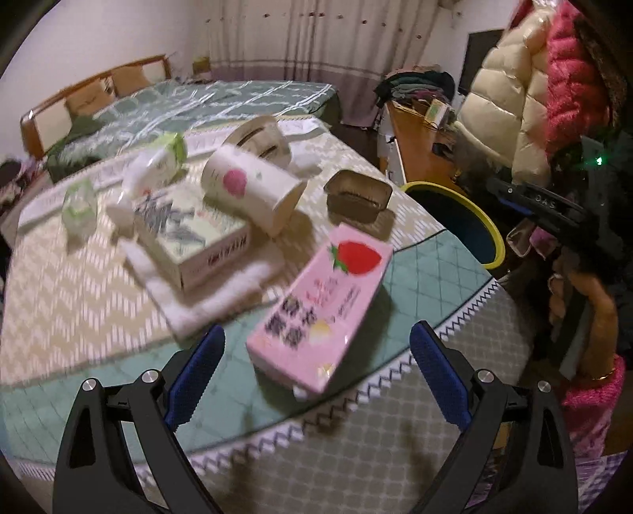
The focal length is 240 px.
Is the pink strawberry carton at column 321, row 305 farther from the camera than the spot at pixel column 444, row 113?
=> No
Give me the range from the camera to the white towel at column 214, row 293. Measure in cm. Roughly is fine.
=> 17 cm
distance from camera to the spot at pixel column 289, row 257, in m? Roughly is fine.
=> 0.22 m
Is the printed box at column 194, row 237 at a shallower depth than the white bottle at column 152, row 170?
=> Yes
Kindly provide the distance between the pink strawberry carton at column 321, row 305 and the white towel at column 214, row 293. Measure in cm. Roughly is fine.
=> 9 cm
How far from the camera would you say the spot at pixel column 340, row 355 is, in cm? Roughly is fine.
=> 13 cm
